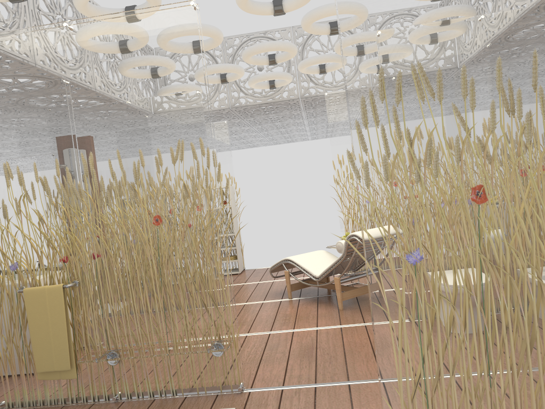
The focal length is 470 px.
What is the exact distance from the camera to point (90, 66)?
3.16 m

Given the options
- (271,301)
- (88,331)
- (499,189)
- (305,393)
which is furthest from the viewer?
(271,301)

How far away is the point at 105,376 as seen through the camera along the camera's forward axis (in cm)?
324

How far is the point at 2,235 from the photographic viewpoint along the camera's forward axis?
10.7 feet

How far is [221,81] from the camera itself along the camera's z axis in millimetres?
6985

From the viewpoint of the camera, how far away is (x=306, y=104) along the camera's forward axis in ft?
28.0

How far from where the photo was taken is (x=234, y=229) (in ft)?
25.7

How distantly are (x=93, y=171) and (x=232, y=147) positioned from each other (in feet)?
38.2

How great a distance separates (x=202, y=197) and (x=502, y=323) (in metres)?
1.96

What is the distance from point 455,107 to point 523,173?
1.12 feet

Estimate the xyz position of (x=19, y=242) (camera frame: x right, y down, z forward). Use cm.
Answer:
(-175, 26, 326)

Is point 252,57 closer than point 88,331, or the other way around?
point 88,331

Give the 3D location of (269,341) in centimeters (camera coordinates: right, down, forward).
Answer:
(-3, 121, 417)

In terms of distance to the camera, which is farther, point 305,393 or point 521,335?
point 305,393

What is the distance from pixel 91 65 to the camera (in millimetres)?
3154

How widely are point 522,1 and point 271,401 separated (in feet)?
8.25

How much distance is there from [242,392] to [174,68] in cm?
220

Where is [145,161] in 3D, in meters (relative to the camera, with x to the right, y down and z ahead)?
(-0.85, -0.29, 3.14)

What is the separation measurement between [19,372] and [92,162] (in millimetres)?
1561

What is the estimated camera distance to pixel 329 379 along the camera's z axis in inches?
126

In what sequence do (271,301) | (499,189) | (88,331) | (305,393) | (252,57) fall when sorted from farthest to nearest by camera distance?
(252,57) > (271,301) > (88,331) > (305,393) > (499,189)

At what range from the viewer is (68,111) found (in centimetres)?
318

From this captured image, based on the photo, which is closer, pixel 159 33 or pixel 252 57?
pixel 159 33
